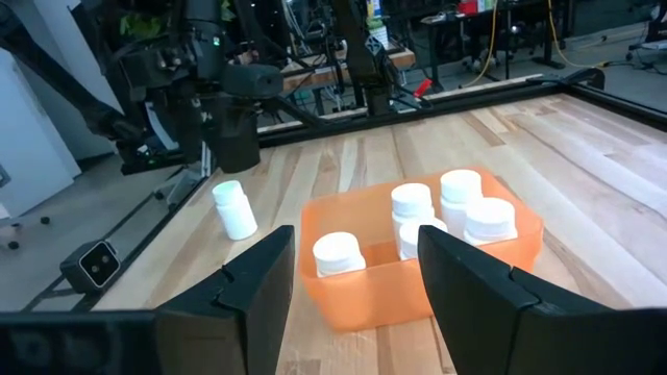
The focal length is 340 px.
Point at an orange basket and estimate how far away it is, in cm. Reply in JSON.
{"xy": [367, 298], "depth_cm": 25.4}
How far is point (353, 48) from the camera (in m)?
0.649
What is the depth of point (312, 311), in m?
0.306
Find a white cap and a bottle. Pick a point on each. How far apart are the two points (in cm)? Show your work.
White cap: at (462, 180), depth ≈ 27.4 cm
Bottle: at (232, 204), depth ≈ 42.5 cm
Gap across the image ≈ 23.2 cm
Depth gap = 42.5 - 27.4 = 15.1 cm
Straight-line distance = √(gap across the image² + depth gap²) = √(23.2² + 15.1²) = 27.7 cm
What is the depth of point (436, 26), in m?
3.434
